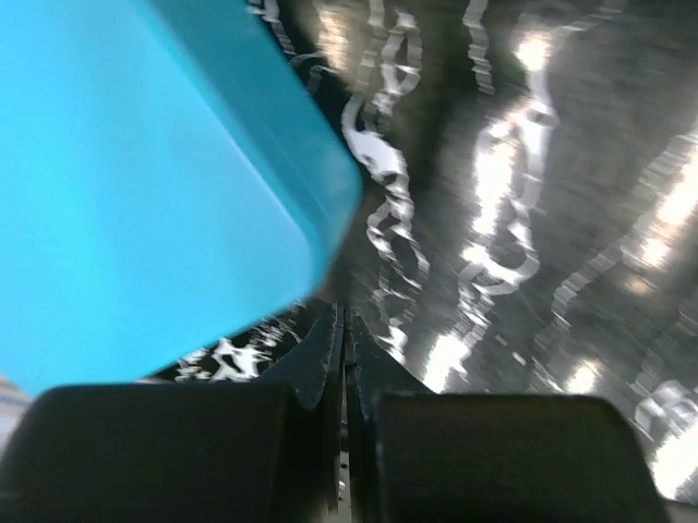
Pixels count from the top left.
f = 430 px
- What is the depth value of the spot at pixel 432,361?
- 23.1 centimetres
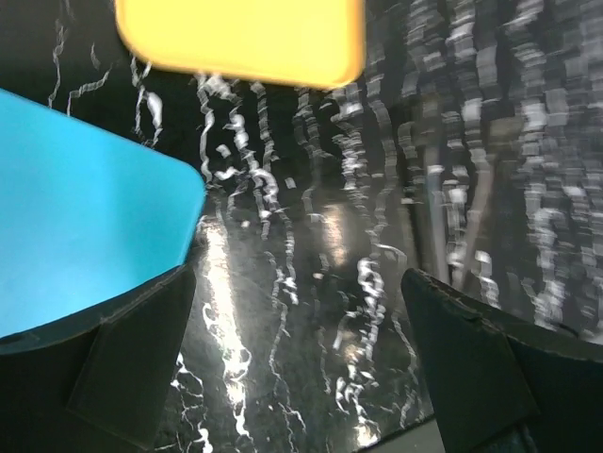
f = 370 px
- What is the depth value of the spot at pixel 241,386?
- 33.6 centimetres
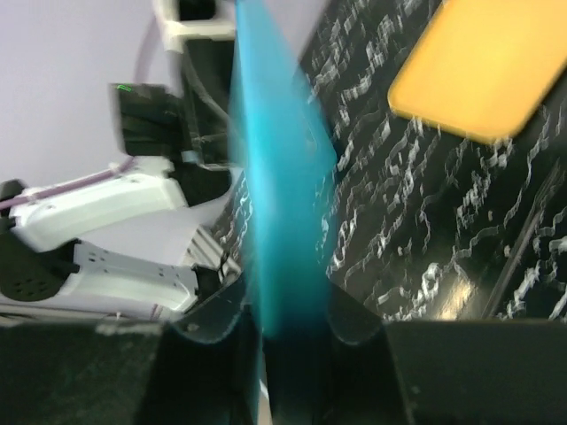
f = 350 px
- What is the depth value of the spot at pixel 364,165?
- 59.7 centimetres
